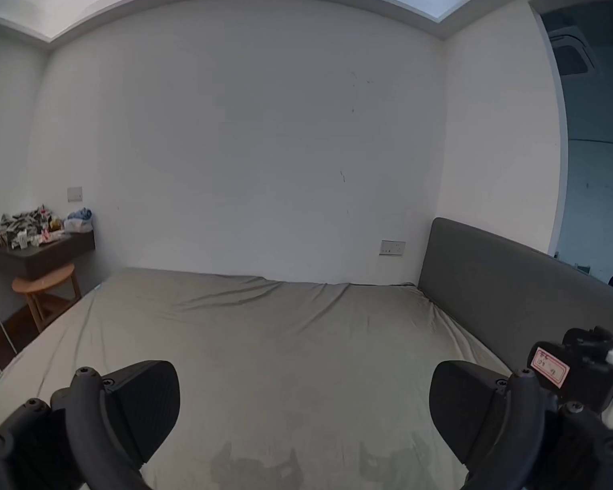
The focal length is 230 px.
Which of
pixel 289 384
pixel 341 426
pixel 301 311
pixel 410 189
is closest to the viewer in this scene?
pixel 341 426

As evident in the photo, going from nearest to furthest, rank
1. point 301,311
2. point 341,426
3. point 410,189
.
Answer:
point 341,426, point 301,311, point 410,189

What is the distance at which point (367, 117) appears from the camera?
1159 mm

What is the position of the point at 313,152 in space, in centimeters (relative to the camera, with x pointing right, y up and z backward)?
(3.7, 50.7, -118.9)

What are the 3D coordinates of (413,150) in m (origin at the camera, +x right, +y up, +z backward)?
(0.658, 0.585, -1.237)

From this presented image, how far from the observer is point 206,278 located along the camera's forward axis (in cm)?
124.1

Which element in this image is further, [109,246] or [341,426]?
[109,246]

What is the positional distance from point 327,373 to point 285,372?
14.1 cm

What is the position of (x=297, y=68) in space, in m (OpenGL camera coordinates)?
(-0.048, 0.996, -1.039)

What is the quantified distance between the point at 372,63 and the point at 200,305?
1649 millimetres

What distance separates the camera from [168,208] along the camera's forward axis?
116.1 cm

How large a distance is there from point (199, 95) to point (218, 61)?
0.771 ft

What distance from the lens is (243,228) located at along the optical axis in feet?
4.125

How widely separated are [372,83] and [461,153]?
67.0cm

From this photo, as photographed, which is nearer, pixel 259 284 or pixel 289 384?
pixel 289 384

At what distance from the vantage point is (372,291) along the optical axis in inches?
53.42

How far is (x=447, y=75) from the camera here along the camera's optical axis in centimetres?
108.0

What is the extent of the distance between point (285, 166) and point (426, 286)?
1149 mm

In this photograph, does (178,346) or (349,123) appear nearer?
(178,346)

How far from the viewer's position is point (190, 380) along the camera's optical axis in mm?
559

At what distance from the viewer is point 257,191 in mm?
1211

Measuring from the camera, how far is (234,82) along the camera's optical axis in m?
1.018

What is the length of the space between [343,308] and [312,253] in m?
0.386
